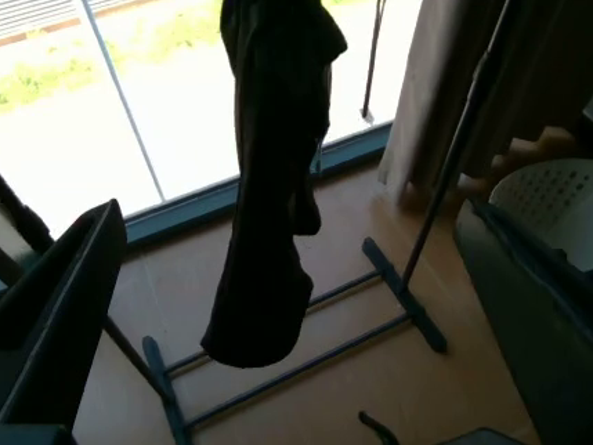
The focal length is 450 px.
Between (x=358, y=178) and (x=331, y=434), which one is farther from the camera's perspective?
(x=358, y=178)

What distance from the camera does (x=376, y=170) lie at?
5.435 ft

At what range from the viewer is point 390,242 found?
4.800ft

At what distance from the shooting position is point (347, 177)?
1631 millimetres

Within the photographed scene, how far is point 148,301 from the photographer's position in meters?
1.316

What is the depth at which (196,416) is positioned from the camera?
1.126 metres

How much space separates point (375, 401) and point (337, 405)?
10.0 cm

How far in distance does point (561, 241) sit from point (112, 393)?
136.4 cm

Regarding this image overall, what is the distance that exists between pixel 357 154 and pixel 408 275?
548 millimetres

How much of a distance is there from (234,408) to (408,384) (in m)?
0.471

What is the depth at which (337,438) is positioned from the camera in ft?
3.754

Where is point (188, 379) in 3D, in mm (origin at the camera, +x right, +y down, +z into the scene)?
(-293, 425, 1187)

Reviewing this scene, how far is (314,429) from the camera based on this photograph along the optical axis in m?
1.155

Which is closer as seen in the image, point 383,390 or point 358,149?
point 383,390

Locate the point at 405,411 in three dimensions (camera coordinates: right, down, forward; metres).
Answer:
(0.283, 0.494, 1.187)

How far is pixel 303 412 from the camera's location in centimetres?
117.4

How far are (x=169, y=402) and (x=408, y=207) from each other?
0.968 metres

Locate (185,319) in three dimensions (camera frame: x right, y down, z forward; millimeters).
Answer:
(-322, 283, 1278)

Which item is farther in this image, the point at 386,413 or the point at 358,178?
the point at 358,178

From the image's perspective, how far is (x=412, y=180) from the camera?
151.6 cm

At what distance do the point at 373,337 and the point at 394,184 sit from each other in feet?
1.765
